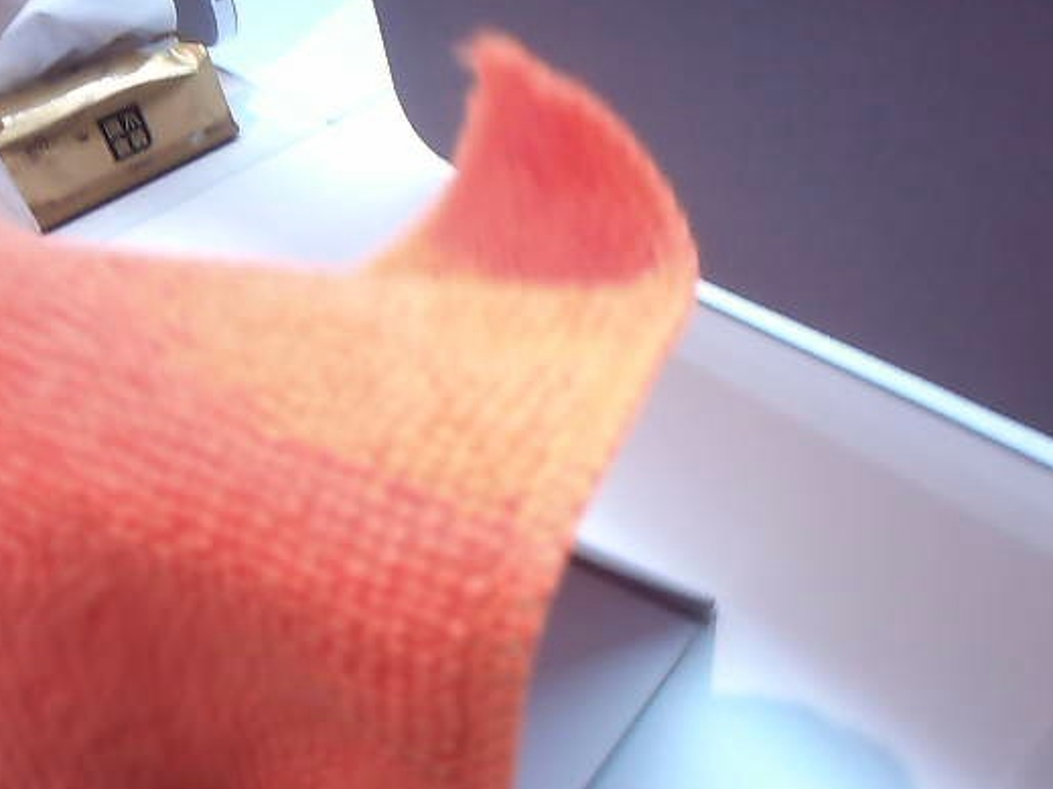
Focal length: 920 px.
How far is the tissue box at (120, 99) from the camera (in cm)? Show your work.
True size ~ 13.0 cm
Opposite edges: (0, 158), (208, 56)
Size in the image = sqrt((208 - 0)**2 + (158 - 56)**2) = 232 px
Depth = focal length * true size / size in the image = 920 * 13.0 / 232 = 51.6 cm
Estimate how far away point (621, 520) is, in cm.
34.0
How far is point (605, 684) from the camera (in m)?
0.292
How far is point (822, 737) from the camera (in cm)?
27.6
